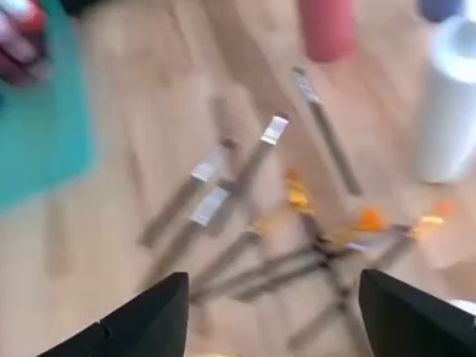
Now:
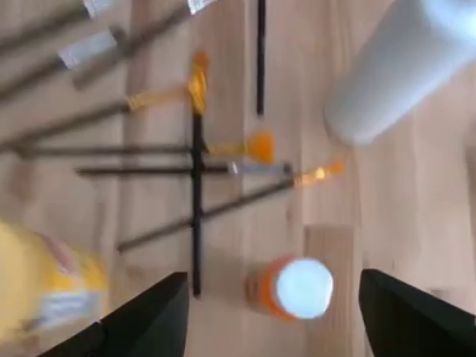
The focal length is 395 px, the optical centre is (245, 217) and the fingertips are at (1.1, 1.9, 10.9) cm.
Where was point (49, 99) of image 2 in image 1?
[197, 254]
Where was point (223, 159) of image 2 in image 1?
[342, 242]
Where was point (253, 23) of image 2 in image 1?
[317, 130]
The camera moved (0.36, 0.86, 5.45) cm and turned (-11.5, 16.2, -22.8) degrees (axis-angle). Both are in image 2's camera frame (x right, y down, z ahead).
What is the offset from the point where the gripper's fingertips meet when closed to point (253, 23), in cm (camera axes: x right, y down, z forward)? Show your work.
Match in image 1: (317, 130)
Lens distortion: small
Corrected for the turn = (317, 130) rotated by (11.5, -16.2, 22.8) degrees = (253, 61)
Shift in y = 61 - 23 = 38 px
Pixels from centre = 61 - 217 = -156 px
Depth = (focal length * move down - pixels from centre * move ahead) / shift = (395 * 0.86 - (-156) * 5.45) / 38 = (339.7 - (-850.2)) / 38 = 1189.9 / 38 = 31.3 cm
Right of the camera = (x - centre x) * depth / focal length = (253 - 245) * 31.3 / 395 = 0.6 cm
Down from the camera = (y - centre y) * depth / focal length = (23 - 217) * 31.3 / 395 = -15.4 cm
From the fingertips = (right, down, depth) - fingertips = (0.6, -15.4, 31.3) - (1.1, 1.9, 10.9) = (-0.5, -17.3, 20.4) cm
Between the fingers? no
